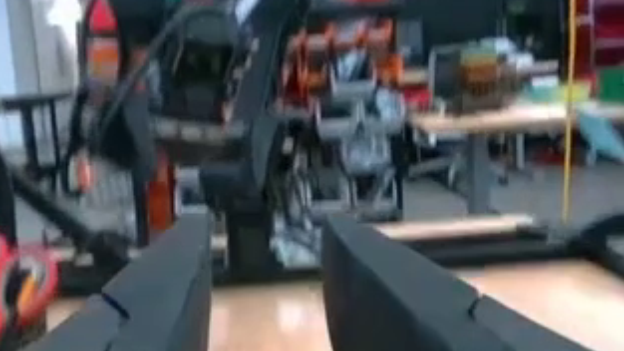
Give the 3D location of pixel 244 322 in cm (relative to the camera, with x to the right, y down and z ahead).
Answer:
(-6.8, 14.1, 63.0)

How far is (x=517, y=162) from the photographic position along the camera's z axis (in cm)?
432.3

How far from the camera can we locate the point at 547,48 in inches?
182.96

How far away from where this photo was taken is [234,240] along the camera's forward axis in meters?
0.730

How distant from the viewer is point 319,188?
93.76 inches

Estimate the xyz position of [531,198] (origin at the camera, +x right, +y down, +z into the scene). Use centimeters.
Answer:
(114.8, 11.4, 371.3)

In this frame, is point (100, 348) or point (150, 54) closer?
point (100, 348)

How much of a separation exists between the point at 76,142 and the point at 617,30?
14.855ft

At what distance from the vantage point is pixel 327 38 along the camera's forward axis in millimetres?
2256

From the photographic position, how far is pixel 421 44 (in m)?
4.696

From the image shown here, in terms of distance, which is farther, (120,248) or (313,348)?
(120,248)

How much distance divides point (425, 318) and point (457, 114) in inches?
99.49

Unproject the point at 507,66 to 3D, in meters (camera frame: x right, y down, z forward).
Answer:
(0.779, -0.449, 2.770)

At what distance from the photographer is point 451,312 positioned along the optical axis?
2.90 inches

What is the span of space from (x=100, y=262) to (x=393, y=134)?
174.6 centimetres

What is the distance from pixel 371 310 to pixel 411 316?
11mm

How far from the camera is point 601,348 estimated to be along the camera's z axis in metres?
0.570

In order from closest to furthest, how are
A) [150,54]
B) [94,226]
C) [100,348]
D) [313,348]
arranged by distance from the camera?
[100,348] < [150,54] < [313,348] < [94,226]

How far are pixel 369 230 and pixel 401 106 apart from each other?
2215 millimetres

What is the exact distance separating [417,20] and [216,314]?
4.262m

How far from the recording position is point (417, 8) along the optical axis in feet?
15.267

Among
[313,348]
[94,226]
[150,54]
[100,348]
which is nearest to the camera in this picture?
[100,348]

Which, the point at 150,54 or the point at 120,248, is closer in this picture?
the point at 150,54
